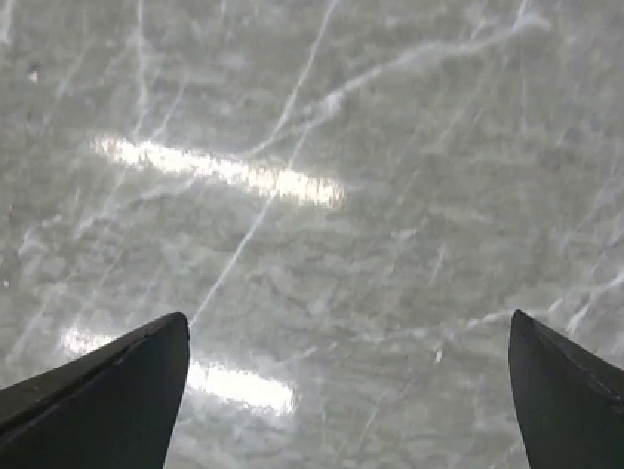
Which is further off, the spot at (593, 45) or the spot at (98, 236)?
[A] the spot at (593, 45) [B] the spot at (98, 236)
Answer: B
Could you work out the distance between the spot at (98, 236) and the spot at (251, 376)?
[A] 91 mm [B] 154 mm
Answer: B
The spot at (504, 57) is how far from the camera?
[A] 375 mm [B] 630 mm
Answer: A
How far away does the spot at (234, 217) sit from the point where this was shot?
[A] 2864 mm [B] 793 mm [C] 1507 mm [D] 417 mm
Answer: D
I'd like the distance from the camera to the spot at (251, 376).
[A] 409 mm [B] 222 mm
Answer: A
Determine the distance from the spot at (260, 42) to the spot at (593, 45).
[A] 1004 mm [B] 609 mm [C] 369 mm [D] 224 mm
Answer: D
